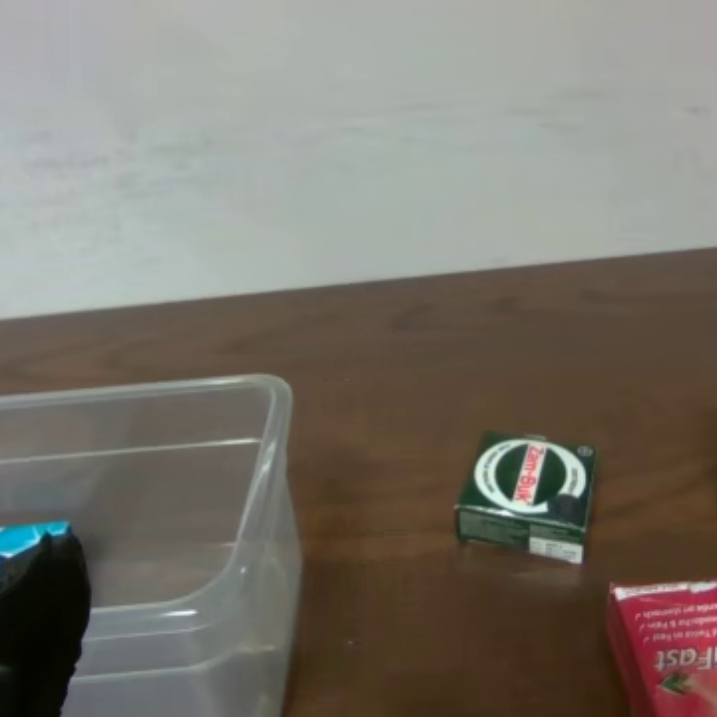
1. From this photo, how wide is the small green box at pixel (528,486)?
60 millimeters
